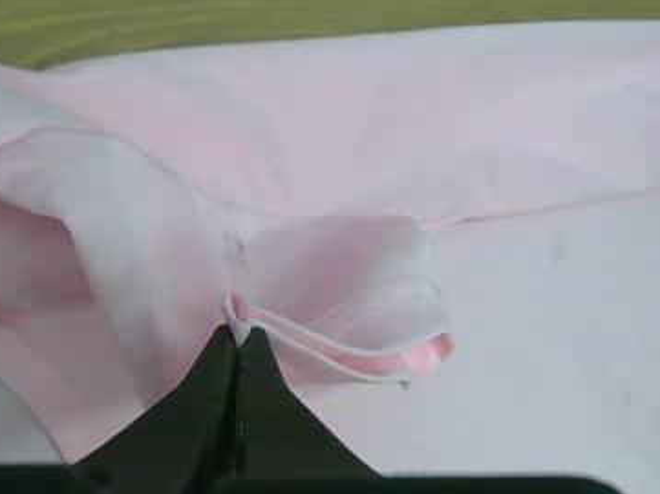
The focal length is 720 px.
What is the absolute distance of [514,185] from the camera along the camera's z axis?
0.323 metres

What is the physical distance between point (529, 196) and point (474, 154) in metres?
0.036

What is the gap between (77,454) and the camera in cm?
21.8

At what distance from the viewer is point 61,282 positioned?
21.2 centimetres

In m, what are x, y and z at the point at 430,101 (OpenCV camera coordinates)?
(0.041, -0.060, 0.299)

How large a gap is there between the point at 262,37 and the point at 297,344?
149 mm

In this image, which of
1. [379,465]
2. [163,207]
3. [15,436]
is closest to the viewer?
[163,207]

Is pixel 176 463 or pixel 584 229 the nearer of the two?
pixel 176 463

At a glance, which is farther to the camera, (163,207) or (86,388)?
(86,388)

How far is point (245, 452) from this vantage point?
3.24 inches

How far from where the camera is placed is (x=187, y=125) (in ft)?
0.805

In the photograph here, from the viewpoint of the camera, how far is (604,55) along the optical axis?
1.168 feet

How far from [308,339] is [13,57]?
13.8cm

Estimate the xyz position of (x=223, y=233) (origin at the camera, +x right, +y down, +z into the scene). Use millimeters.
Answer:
(-36, -5, 241)

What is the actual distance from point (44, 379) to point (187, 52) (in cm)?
12.1

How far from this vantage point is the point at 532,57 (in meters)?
0.331

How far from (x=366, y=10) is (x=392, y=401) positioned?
157mm

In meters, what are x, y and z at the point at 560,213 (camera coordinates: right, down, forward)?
(0.105, -0.015, 0.339)

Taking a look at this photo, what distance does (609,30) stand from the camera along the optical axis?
1.174 ft

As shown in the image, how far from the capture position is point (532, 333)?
32.5cm

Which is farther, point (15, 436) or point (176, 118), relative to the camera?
point (176, 118)

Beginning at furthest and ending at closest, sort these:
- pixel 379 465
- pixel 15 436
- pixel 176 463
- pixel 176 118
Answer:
pixel 379 465, pixel 176 118, pixel 15 436, pixel 176 463

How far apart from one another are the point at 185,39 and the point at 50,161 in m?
0.093
